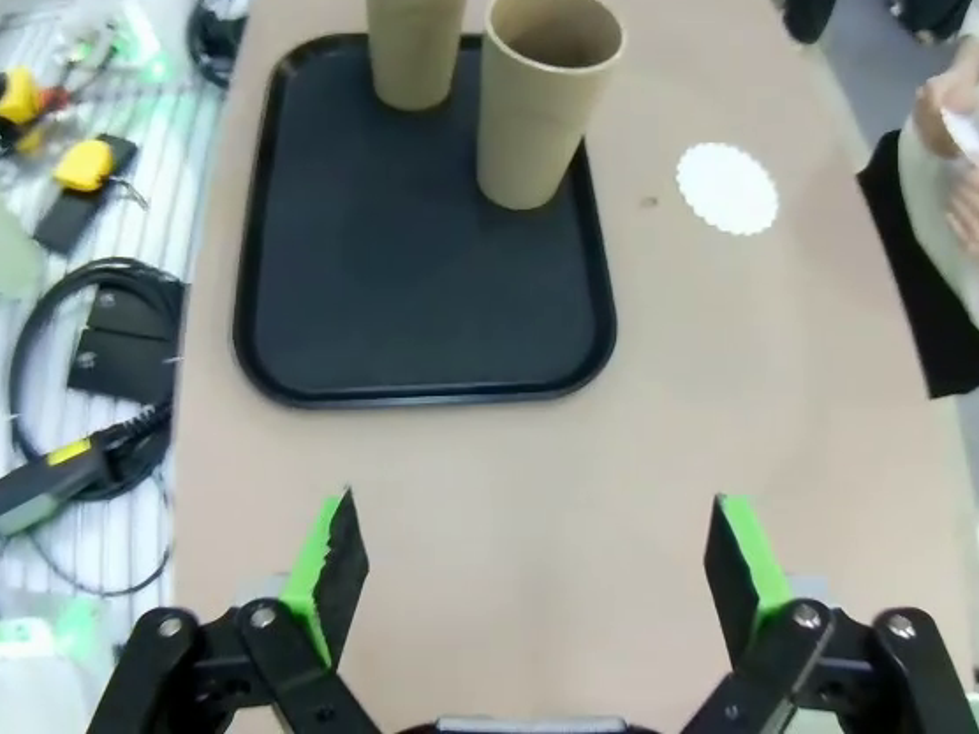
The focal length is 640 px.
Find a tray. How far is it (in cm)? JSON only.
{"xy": [390, 289], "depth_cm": 43.9}
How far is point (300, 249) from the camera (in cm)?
44.0
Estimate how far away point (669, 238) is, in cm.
49.7
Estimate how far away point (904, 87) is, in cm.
206.8
